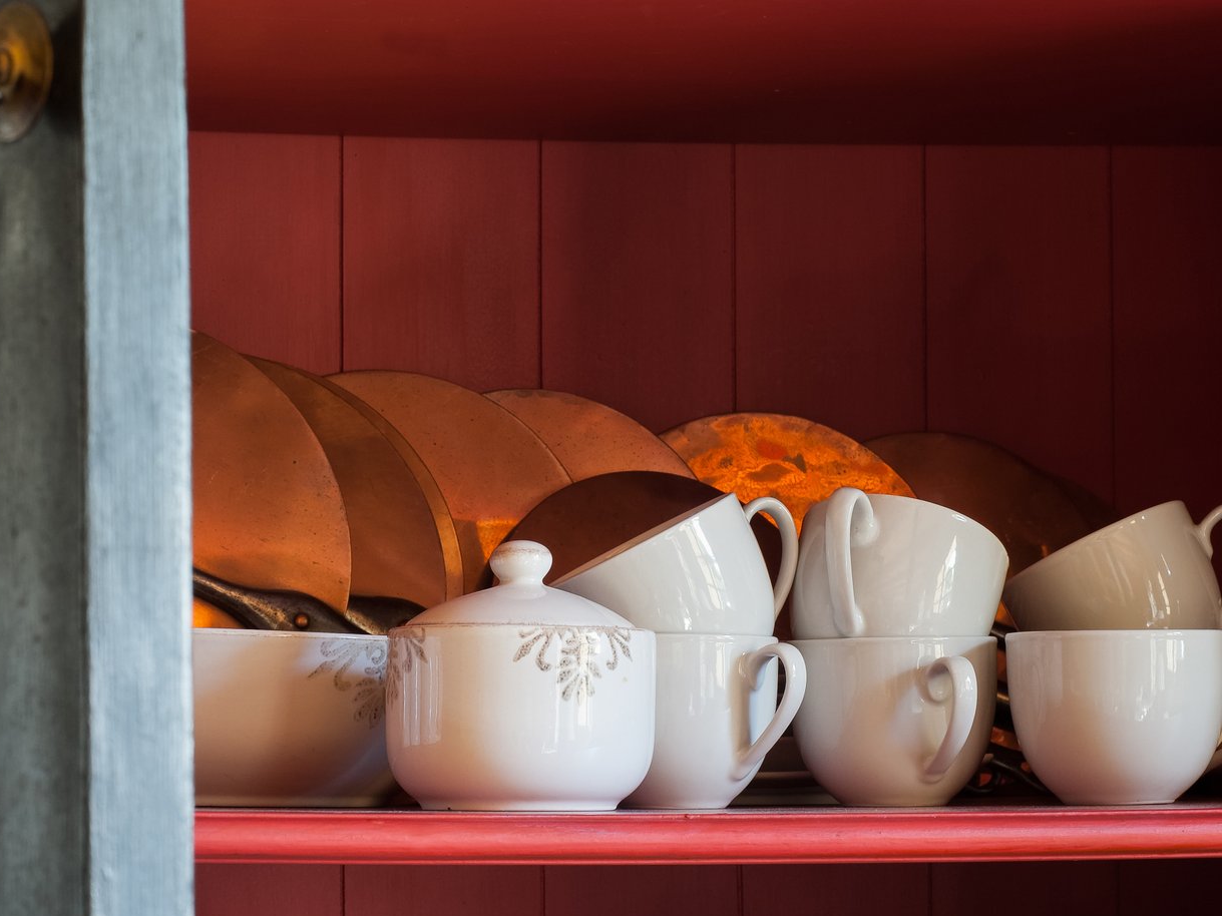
Question: How much farther from the camera is pixel 397,566 than the sugar bowl with lid @ 520,698?
A: 23.6 cm
B: 11.3 cm
Answer: A

Question: How far apart are the white bowl @ 254,715 and the sugar bowl with lid @ 520,698 in real space, point to point?
A: 27.6 cm
B: 13.0 cm
C: 6.1 cm
Answer: B

Question: Which is the closer of the two, pixel 1037,202 or the white teacup @ 696,573?
A: the white teacup @ 696,573
B: pixel 1037,202
Answer: A

